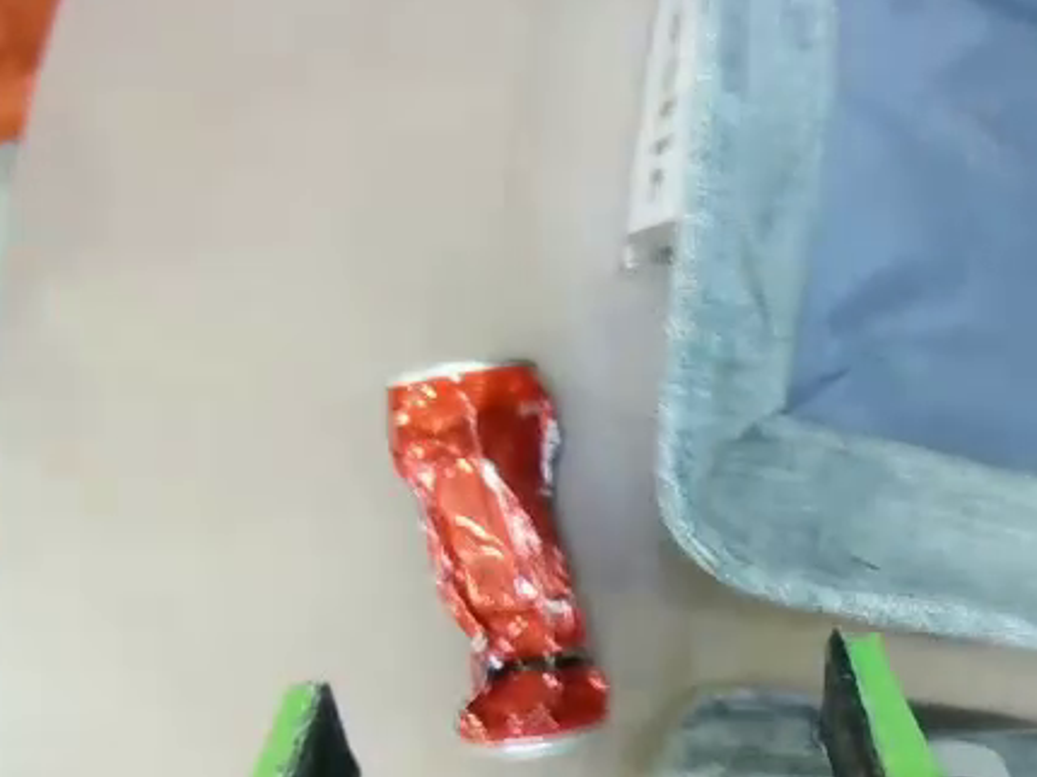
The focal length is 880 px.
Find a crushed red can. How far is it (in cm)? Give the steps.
Position in the image: (500, 548)
Opposite edges: (459, 364), (534, 745)
Size in the image = sqrt((534 - 459)^2 + (745 - 364)^2) = 388 px
True size: about 11.9 cm
Distance from the camera = focal length * true size / size in the image = 880 * 11.9 / 388 = 27.0 cm
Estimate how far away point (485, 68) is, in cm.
31.0
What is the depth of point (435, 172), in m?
0.315
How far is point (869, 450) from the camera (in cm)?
27.3
